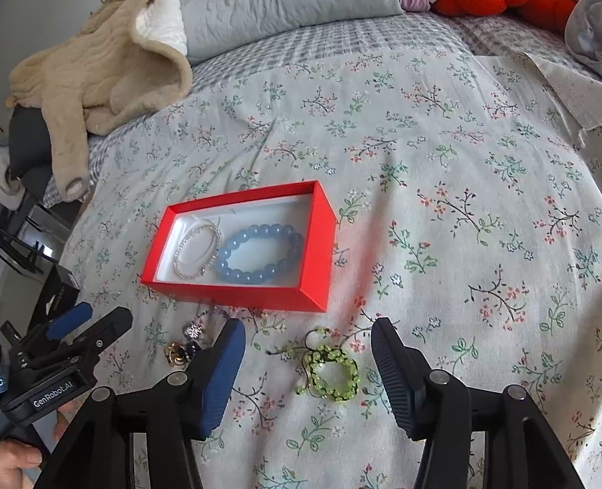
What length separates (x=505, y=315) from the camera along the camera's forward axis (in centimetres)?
16.5

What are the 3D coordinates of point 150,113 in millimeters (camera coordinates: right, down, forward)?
(-353, -308, 530)

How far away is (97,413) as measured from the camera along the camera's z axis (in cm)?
5.2

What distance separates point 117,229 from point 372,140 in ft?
1.429

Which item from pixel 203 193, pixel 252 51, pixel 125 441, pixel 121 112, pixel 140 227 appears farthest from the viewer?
pixel 121 112

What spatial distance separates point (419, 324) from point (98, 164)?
908mm

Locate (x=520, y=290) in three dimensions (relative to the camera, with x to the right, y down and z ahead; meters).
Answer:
(0.173, 0.035, 0.168)

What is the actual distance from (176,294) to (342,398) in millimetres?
187

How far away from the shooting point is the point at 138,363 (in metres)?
0.270

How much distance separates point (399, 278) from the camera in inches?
8.35

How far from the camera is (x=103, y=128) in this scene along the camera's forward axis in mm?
772

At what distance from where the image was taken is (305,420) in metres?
0.182

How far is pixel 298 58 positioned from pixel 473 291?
47.1cm

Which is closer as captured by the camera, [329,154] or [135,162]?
[329,154]

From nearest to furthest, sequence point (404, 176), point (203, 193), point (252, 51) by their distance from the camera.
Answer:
1. point (404, 176)
2. point (203, 193)
3. point (252, 51)

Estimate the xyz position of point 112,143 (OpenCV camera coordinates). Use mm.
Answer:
(-537, -290, 620)

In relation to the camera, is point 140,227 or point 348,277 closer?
point 348,277

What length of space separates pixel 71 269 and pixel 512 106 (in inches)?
32.83

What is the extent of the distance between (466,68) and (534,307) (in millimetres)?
353

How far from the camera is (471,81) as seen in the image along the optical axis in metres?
0.292

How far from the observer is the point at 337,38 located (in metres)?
0.444

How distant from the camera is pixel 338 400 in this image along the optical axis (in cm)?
18.2

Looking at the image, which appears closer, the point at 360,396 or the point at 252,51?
the point at 360,396
